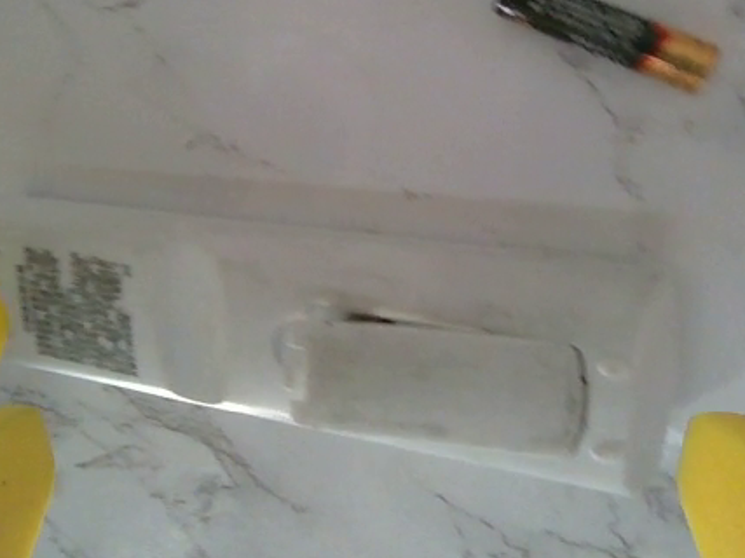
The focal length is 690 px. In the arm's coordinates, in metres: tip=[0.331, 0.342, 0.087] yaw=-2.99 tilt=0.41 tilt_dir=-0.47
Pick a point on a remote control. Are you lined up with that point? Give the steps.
Remote control: pixel (327, 332)
Going straight down, the gripper lands at: (455, 303)
Error right in the picture ≈ -0.027 m
Error up in the picture ≈ -0.008 m
Picture right, in the arm's axes = (cos(yaw), sin(yaw)) = (cos(-2.99), sin(-2.99)) = (-0.989, -0.151)
Picture up, in the arm's axes = (-sin(yaw), cos(yaw)) = (0.151, -0.989)
Move = error right · picture right + error up · picture up = -0.027 · (-0.989, -0.151) + (-0.008) · (0.151, -0.989) = (0.025, 0.012) m
Goal = tip + move = (0.331, 0.342) + (0.025, 0.012) = (0.356, 0.354) m
Length of the move = √(0.025² + 0.012²) = 0.028 m
Lined up (within 0.02 m)? 0.028 ≥ 0.02, so no
